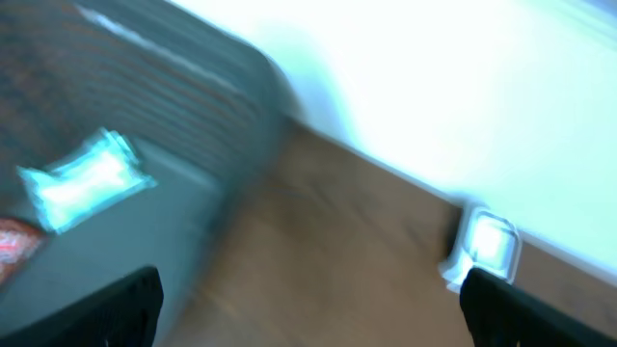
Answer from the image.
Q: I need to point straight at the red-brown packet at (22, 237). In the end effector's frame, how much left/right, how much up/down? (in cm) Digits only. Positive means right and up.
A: [-34.8, -16.2]
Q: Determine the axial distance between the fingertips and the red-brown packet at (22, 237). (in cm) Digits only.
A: 23.1
